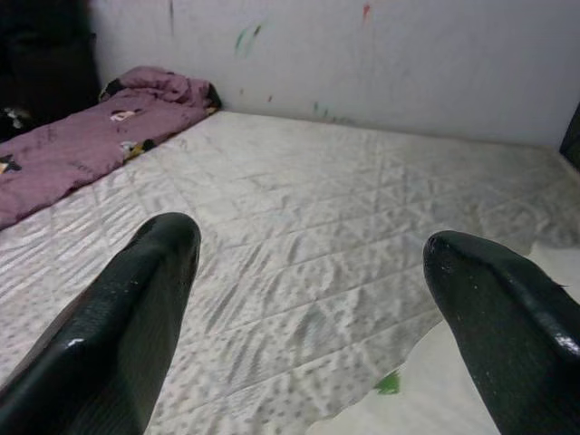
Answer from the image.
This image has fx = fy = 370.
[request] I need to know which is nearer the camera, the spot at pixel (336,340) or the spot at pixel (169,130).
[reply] That would be the spot at pixel (336,340).
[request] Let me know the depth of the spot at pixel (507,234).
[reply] Roughly 31.1 inches.
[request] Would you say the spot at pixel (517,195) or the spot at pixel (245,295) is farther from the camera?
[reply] The farther one is the spot at pixel (517,195).
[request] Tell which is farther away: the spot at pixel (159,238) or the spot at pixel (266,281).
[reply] That's the spot at pixel (266,281).
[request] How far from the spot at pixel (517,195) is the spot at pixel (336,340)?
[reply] Approximately 26.9 inches.
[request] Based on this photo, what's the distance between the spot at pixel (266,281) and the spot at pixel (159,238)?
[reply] Close to 22.2 inches.
